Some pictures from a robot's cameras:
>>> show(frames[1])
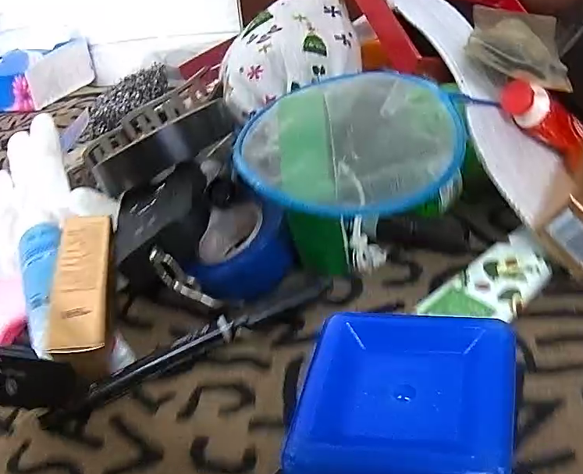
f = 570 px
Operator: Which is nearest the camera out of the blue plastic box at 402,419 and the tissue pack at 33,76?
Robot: the blue plastic box
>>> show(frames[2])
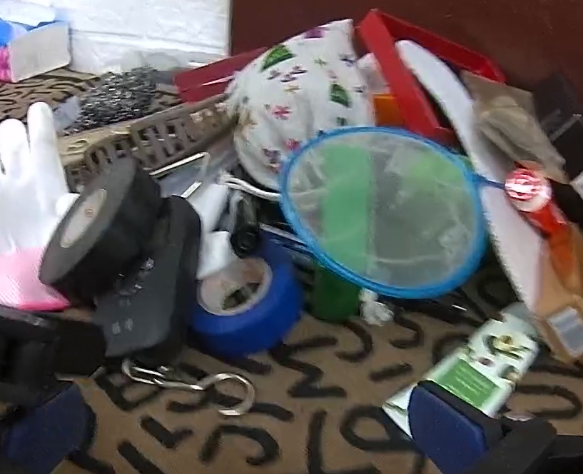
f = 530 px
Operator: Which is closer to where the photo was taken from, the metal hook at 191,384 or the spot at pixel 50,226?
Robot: the metal hook at 191,384
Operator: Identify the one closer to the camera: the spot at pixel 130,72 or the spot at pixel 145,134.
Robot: the spot at pixel 145,134
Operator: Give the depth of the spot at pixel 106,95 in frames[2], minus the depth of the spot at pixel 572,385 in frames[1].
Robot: 227 millimetres
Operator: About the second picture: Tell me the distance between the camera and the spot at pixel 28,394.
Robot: 94 millimetres
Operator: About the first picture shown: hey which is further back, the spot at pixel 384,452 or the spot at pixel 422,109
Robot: the spot at pixel 422,109
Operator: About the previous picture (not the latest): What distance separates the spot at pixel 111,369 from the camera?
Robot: 236 millimetres
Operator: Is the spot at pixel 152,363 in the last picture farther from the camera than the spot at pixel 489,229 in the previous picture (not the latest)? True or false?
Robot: false
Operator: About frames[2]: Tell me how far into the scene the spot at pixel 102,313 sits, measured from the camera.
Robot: 234 millimetres
